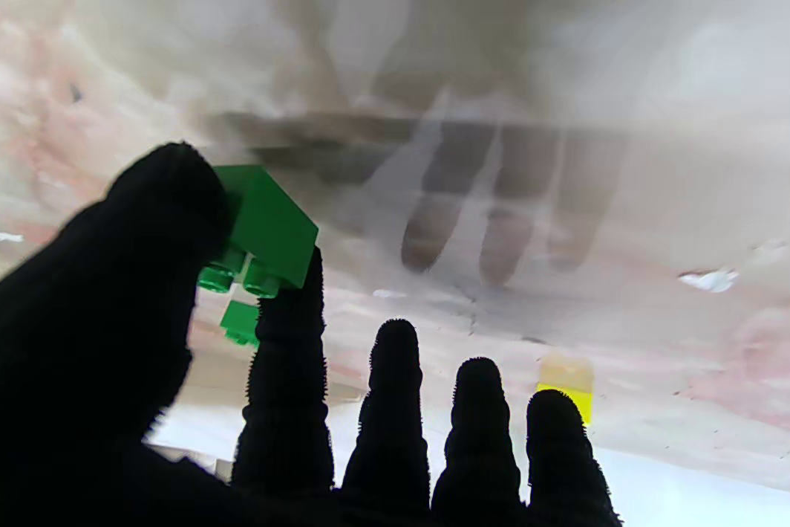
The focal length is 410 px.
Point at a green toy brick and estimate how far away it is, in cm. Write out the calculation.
Pixel: (240, 318)
Edges: (237, 342), (244, 303)
Size in pixels = √((244 - 237)² + (342 - 303)²) = 40 px
Actual size ≈ 2.7 cm
Distance = focal length · actual size / size in pixels = 410 · 2.7 / 40 = 27.7 cm
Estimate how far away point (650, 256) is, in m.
0.109
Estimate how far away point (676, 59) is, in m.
0.062
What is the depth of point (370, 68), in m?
0.078
